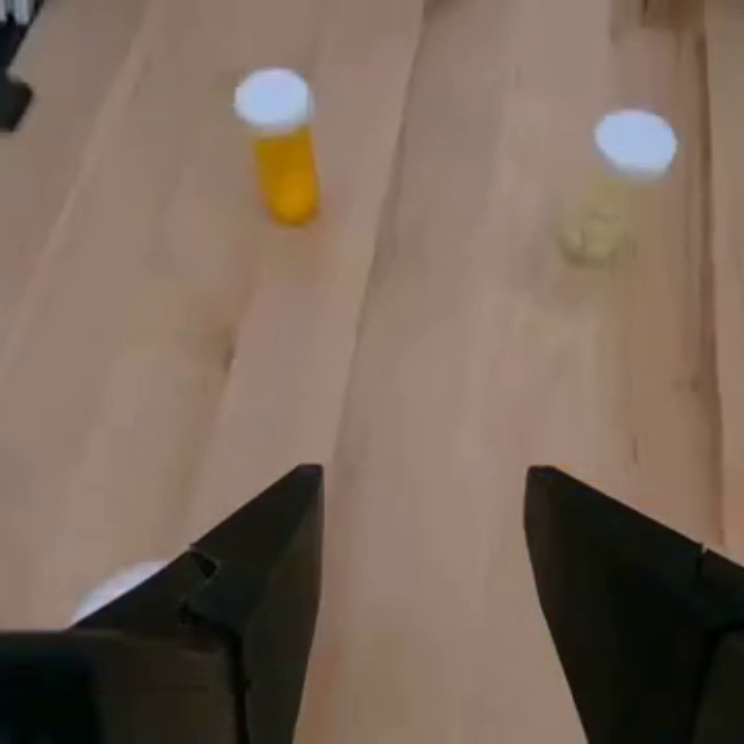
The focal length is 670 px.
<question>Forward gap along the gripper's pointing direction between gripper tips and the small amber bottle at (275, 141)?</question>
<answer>0.157 m</answer>
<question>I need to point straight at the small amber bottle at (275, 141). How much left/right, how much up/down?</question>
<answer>Left: 0.045 m, up: 0.050 m</answer>
